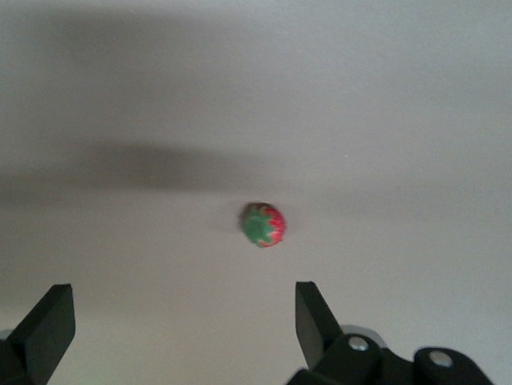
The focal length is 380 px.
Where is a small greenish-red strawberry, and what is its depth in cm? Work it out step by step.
Pixel: (262, 226)
Edges: (244, 206), (280, 242)
Span in the image = sqrt((280 - 244)^2 + (242 - 206)^2) = 51 px
True span: about 3.9 cm
Depth = focal length * true span / span in the image = 380 * 3.9 / 51 = 29.1 cm
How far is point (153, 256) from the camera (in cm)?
31.3
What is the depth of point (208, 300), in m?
0.334
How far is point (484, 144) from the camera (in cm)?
28.6
